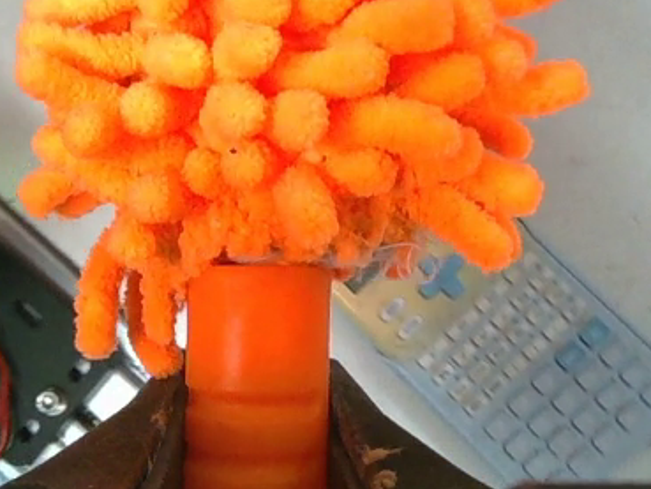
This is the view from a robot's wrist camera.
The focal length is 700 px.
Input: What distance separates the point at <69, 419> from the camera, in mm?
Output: Depth: 294mm.
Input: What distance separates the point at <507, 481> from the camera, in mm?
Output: Depth: 276mm.
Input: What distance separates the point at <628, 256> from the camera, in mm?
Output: Depth: 300mm.
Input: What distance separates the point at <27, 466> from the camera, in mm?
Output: Depth: 294mm.
